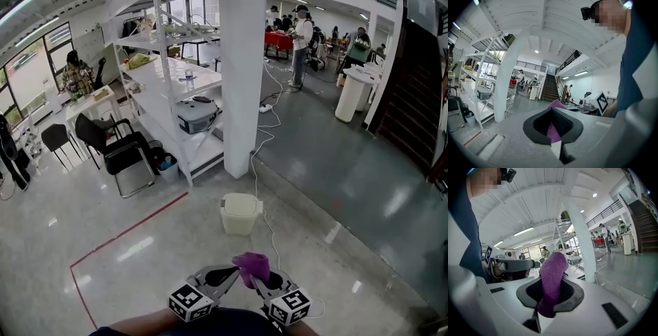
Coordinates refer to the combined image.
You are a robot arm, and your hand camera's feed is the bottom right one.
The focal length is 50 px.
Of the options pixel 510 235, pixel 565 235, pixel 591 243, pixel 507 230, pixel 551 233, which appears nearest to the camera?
pixel 591 243

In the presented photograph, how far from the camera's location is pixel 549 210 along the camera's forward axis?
1818mm

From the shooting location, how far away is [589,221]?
5.141 m

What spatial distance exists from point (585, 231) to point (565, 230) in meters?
1.112

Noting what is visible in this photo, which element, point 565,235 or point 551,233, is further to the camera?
point 551,233

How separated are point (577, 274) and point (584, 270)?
31.3cm

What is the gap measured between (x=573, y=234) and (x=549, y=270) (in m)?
1.393

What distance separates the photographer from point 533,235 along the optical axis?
13.317ft

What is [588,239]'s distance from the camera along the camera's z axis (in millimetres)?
1013

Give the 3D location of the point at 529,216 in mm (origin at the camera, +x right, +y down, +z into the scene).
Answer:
(-1028, -1526, 1817)

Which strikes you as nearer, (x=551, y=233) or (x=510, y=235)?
(x=510, y=235)

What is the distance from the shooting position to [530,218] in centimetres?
198.7

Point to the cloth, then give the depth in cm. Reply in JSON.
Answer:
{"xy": [551, 276], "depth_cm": 7.8}

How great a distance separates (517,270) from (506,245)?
18.416 ft

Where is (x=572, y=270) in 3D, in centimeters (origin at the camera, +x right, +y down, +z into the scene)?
(79.1, 76.5, 177.1)

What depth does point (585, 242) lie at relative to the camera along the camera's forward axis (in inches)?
40.37

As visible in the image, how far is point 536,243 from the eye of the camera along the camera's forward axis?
493.7 centimetres

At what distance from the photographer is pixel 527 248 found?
4.819 metres
